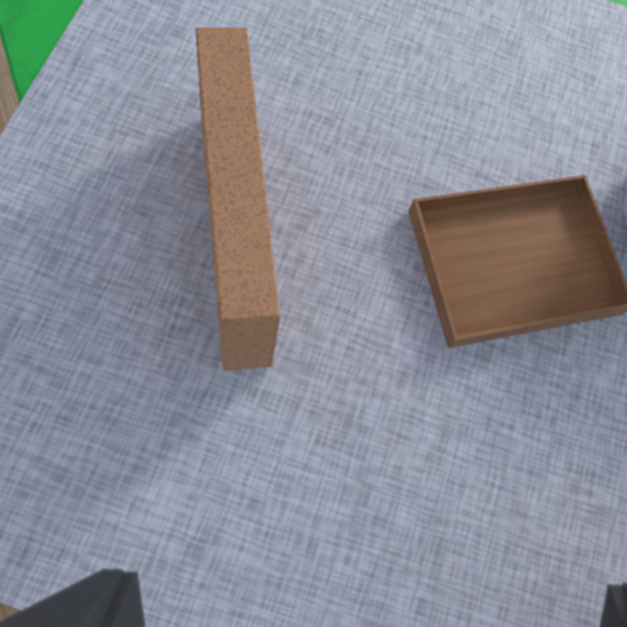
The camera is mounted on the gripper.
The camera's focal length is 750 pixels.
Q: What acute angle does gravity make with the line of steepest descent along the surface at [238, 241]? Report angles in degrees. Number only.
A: 90
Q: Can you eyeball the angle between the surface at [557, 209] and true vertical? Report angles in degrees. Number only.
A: 90
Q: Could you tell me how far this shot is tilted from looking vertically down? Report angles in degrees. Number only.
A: 21
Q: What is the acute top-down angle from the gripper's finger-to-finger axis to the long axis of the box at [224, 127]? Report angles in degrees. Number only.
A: 80
